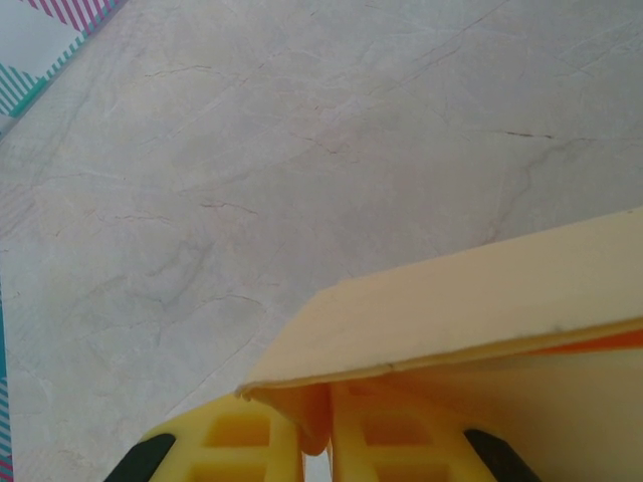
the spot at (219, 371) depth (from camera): 25.0 centimeters.
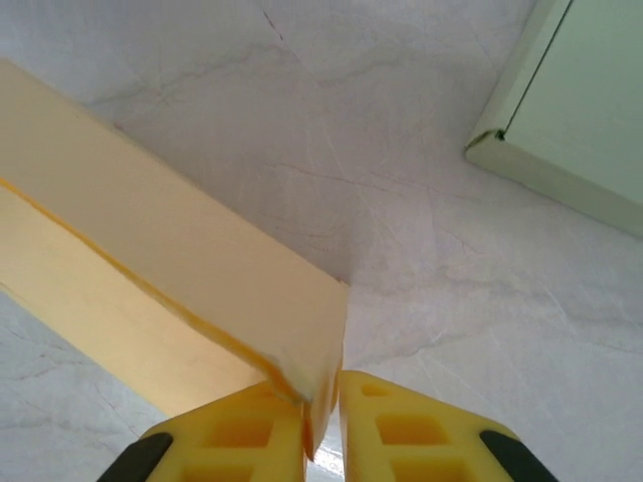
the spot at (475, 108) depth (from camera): 19.2 centimeters.
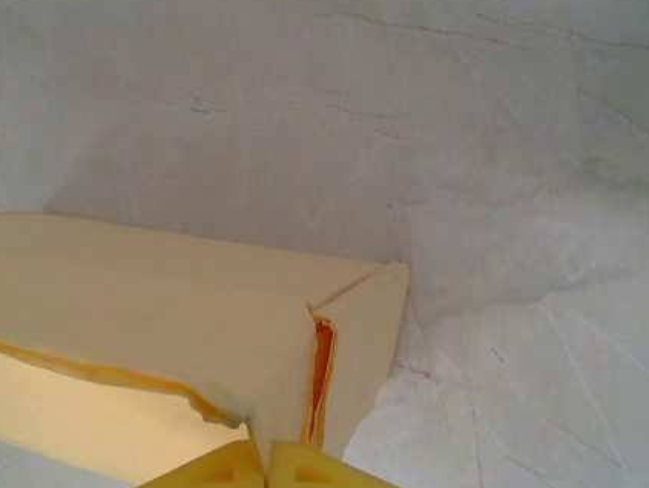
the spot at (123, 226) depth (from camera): 23.2 centimeters.
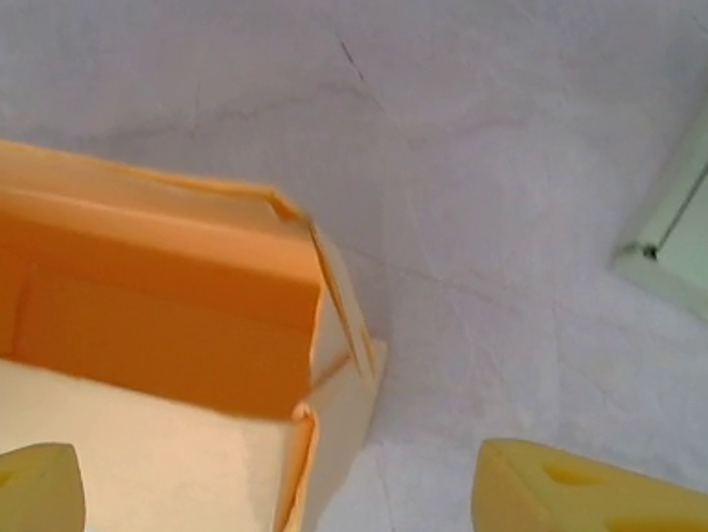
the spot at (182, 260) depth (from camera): 21.8 centimeters.
